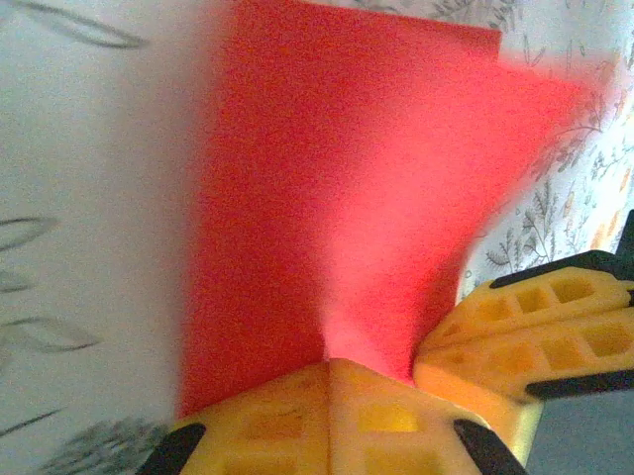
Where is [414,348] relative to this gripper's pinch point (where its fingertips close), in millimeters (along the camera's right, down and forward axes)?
(28, 1, 29)

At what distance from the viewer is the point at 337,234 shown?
82 mm

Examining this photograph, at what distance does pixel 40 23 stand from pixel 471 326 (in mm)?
123

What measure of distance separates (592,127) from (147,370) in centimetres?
21.9

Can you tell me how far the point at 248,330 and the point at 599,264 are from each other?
0.364ft

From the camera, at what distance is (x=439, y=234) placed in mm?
111

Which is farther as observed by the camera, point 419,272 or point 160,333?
point 419,272

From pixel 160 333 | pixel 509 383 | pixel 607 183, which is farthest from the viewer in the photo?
pixel 607 183

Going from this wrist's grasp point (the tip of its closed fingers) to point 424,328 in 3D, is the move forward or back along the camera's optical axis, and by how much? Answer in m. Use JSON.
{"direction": "forward", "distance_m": 0.030}

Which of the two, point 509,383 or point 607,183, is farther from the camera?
point 607,183

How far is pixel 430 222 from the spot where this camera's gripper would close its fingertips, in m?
0.05

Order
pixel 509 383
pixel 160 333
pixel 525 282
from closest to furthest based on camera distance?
1. pixel 160 333
2. pixel 509 383
3. pixel 525 282

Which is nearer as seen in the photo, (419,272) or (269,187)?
(269,187)

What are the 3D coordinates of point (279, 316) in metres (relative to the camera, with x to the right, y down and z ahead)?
(-0.008, 0.016, 0.078)

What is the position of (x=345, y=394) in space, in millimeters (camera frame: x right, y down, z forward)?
(5, 30, 73)

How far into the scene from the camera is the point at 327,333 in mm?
90

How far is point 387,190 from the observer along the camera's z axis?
0.09 meters

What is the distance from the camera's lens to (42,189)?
4.5 centimetres

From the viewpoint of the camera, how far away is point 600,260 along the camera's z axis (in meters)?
0.12

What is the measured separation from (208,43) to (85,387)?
5.2 cm

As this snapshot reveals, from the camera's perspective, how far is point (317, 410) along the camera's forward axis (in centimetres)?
6.7

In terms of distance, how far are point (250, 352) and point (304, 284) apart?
0.02 m

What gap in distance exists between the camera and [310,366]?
0.09 meters

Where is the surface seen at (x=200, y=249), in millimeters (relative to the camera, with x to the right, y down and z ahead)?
(-19, 2, 62)

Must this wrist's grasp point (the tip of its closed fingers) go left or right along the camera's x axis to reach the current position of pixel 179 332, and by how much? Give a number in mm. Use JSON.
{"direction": "left", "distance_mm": 25}

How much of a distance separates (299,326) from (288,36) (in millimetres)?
56

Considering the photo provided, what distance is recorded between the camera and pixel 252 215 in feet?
0.22
